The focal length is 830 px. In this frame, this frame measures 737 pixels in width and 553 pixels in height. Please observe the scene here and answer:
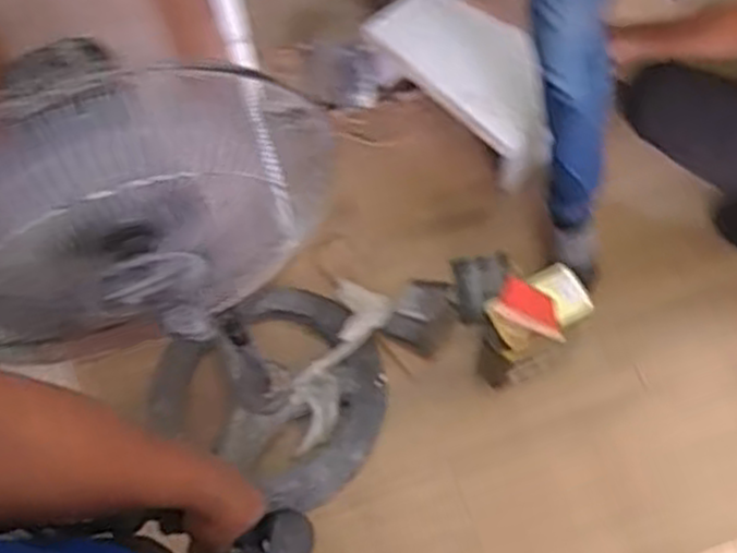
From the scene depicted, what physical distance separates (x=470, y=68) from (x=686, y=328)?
0.65m

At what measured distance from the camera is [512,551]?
1.43 metres

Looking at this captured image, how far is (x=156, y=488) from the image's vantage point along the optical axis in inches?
22.91

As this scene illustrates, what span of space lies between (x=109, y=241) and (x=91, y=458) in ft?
0.92

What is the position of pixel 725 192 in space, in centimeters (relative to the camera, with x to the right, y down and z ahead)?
(69.1, -16.2, 157.1)

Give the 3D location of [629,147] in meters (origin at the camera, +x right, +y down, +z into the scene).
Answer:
(0.484, -0.238, 1.512)

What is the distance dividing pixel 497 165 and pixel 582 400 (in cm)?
48.0

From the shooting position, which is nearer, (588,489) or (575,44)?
(575,44)

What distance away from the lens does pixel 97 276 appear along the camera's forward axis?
27.88 inches

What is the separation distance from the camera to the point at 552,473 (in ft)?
4.79

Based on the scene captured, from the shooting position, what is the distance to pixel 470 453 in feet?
4.89

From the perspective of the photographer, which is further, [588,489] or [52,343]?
[588,489]

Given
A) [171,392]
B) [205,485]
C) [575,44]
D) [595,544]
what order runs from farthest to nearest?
[171,392], [595,544], [575,44], [205,485]

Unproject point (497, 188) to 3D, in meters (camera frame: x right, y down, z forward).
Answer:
(0.258, -0.176, 1.642)

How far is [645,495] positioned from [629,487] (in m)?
0.03

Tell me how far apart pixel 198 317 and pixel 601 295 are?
2.901ft

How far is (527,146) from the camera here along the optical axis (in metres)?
1.58

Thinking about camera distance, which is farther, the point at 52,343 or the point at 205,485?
the point at 52,343

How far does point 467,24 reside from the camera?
1.62 metres

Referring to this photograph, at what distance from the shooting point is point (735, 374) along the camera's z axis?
1.53 meters

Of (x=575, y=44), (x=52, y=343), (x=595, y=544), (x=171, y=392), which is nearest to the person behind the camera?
(x=52, y=343)

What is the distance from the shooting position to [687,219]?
5.305 ft

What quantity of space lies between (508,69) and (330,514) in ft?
2.90
